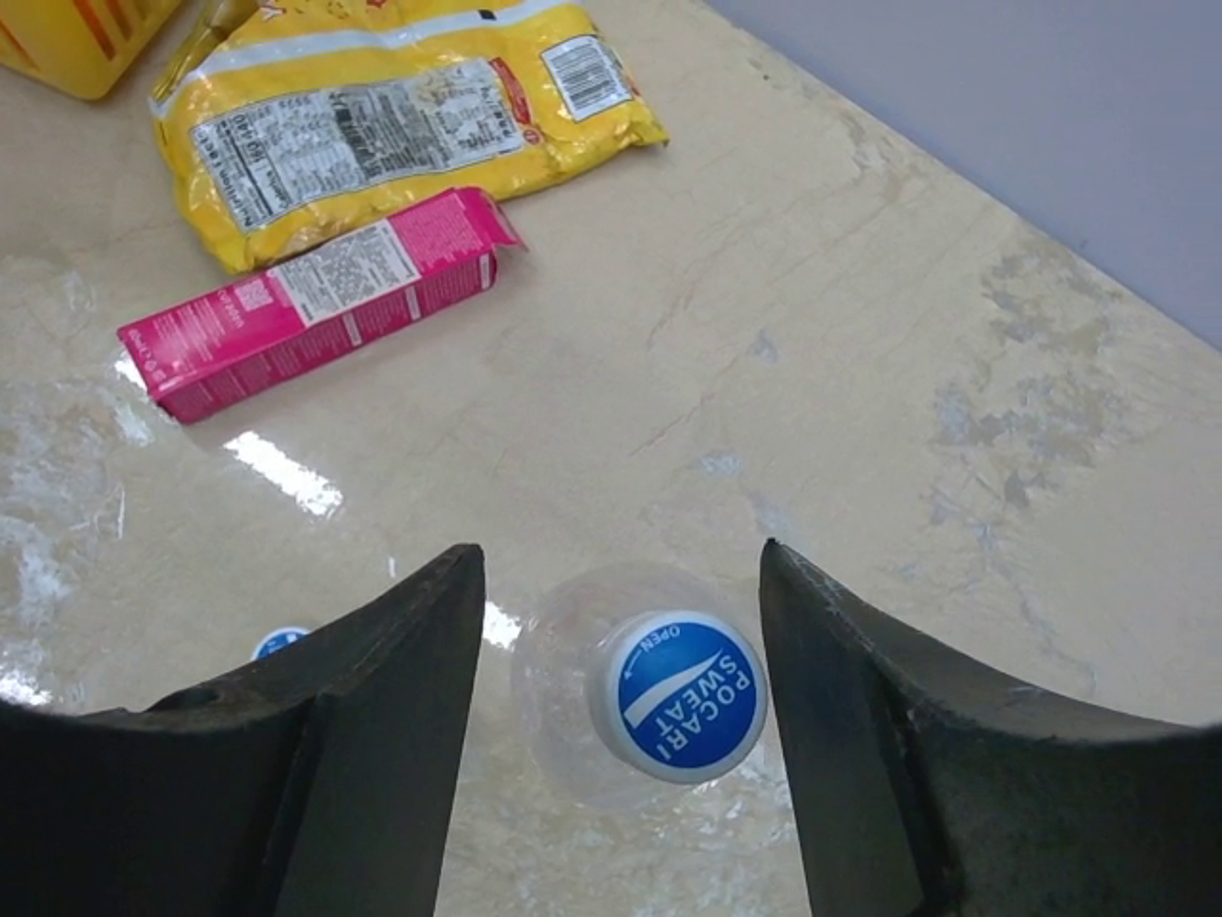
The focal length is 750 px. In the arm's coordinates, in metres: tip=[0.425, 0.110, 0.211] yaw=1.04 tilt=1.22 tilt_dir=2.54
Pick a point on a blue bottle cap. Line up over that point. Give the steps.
Blue bottle cap: at (676, 686)
Where the gripper would land: (540, 654)
Gap right in the image ~ 0.007 m
Gap up in the image ~ -0.025 m
Image right, in the arm's axes = (cos(yaw), sin(yaw)) = (cos(1.04), sin(1.04)) = (0.506, 0.862)
Image up, in the arm's axes = (-sin(yaw), cos(yaw)) = (-0.862, 0.506)
Move = gap right * image right + gap up * image up = 0.007 * (0.506, 0.862) + (-0.025) * (-0.862, 0.506) = (0.025, -0.007) m
New position = tip + move = (0.425, 0.110) + (0.025, -0.007) = (0.450, 0.103) m
Length of the move = sqrt(0.025**2 + (-0.007)**2) = 0.026 m
Already lined up (within 0.02 m)? 0.026 >= 0.02, so no
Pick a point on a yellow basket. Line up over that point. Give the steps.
Yellow basket: at (73, 46)
Where the gripper would land: (540, 654)
Gap right in the image ~ -0.218 m
Gap up in the image ~ 0.249 m
Image right, in the arm's axes = (cos(yaw), sin(yaw)) = (cos(1.04), sin(1.04)) = (0.506, 0.862)
Image up, in the arm's axes = (-sin(yaw), cos(yaw)) = (-0.862, 0.506)
Move = gap right * image right + gap up * image up = -0.218 * (0.506, 0.862) + 0.249 * (-0.862, 0.506) = (-0.325, -0.062) m
New position = tip + move = (0.425, 0.110) + (-0.325, -0.062) = (0.100, 0.048) m
Length of the move = sqrt((-0.325)**2 + (-0.062)**2) = 0.331 m
Already lined up (within 0.02 m)? 0.331 >= 0.02, so no
